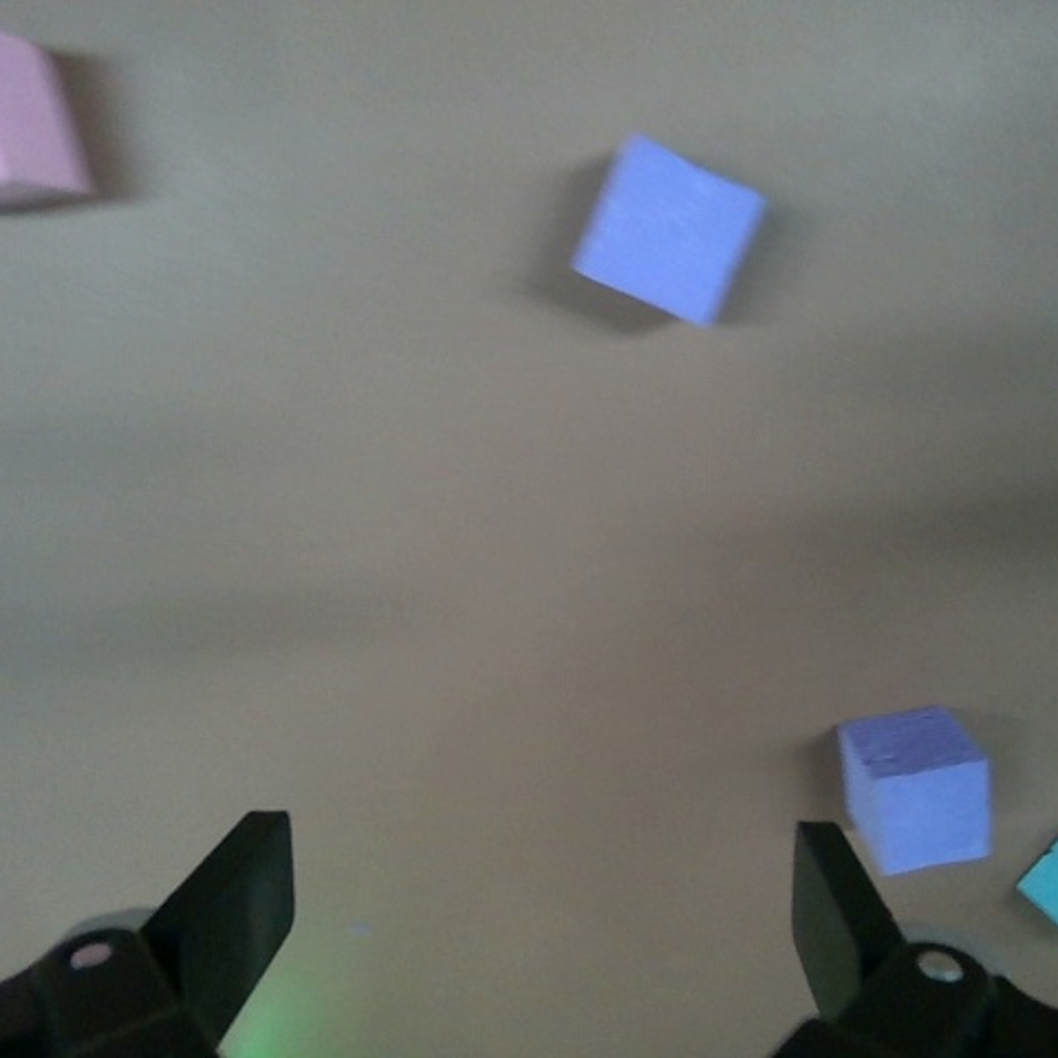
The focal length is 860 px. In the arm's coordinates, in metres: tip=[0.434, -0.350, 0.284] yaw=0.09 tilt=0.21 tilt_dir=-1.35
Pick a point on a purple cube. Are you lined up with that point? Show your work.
Purple cube: pixel (671, 230)
Spot straight below the gripper: (560, 492)
Error right in the picture: about 0.049 m
Error up in the picture: about 0.125 m
Picture right, in the arm's axes = (cos(yaw), sin(yaw)) = (cos(0.09), sin(0.09)) = (0.996, 0.090)
Picture up, in the arm's axes = (-sin(yaw), cos(yaw)) = (-0.090, 0.996)
Move = error right * picture right + error up * picture up = 0.049 * (0.996, 0.090) + 0.125 * (-0.090, 0.996) = (0.038, 0.129) m
New position = tip + move = (0.434, -0.350) + (0.038, 0.129) = (0.472, -0.221) m
Distance to move = sqrt(0.038^2 + 0.129^2) = 0.134 m
Lined up (within 0.02 m)? 0.134 >= 0.02, so no
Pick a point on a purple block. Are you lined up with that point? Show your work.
Purple block: pixel (915, 772)
Spot straight below the gripper: (560, 492)
Error right in the picture: about 0.179 m
Error up in the picture: about -0.140 m
Picture right, in the arm's axes = (cos(yaw), sin(yaw)) = (cos(0.09), sin(0.09)) = (0.996, 0.090)
Picture up, in the arm's axes = (-sin(yaw), cos(yaw)) = (-0.090, 0.996)
Move = error right * picture right + error up * picture up = 0.179 * (0.996, 0.090) + (-0.140) * (-0.090, 0.996) = (0.191, -0.123) m
New position = tip + move = (0.434, -0.350) + (0.191, -0.123) = (0.625, -0.473) m
Distance to move = sqrt(0.191^2 + (-0.123)^2) = 0.227 m
Lined up (within 0.02 m)? 0.227 >= 0.02, so no
